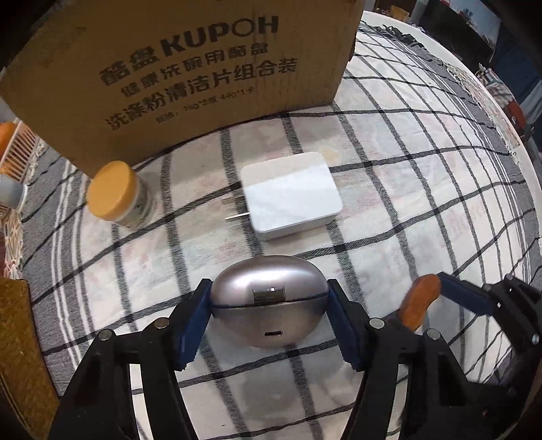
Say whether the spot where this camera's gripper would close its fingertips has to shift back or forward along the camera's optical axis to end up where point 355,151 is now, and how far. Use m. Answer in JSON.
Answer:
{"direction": "forward", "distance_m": 0.019}

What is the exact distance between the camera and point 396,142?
15.4 cm

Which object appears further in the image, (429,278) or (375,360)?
(429,278)

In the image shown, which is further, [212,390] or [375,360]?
[212,390]

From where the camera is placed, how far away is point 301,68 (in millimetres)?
112

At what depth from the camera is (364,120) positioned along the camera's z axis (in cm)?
15.9

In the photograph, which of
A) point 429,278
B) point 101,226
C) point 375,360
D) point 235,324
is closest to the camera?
point 375,360

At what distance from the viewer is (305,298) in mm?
93

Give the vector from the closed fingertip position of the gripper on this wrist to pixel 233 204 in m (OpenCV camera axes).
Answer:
(-0.023, -0.052, 0.008)

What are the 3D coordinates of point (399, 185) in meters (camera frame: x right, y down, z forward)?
(0.106, -0.036, 0.143)

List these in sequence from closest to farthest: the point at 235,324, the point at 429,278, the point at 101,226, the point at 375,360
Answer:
1. the point at 375,360
2. the point at 235,324
3. the point at 429,278
4. the point at 101,226

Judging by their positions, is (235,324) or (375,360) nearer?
(375,360)

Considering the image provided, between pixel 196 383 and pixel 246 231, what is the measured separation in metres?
0.112

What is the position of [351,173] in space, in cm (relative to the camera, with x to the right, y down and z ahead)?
(6.3, -4.3, 14.5)

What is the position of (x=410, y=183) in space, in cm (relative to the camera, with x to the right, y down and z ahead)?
(12.0, -4.0, 14.4)

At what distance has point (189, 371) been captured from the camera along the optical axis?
10.9 centimetres

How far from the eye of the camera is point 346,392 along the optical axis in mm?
105

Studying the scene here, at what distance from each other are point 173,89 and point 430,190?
0.215m

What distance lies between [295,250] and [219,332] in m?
0.071

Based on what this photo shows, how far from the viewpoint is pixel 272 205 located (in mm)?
114

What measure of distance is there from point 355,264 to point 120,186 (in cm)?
15.7

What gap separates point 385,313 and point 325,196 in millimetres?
90

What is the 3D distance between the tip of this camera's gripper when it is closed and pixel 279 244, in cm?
2.6

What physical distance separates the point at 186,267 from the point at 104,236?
0.084m

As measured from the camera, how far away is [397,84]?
0.598 feet

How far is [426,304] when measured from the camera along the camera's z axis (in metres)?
0.108

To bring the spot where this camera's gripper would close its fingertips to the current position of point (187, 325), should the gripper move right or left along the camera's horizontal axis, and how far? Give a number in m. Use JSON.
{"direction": "left", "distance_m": 0.033}
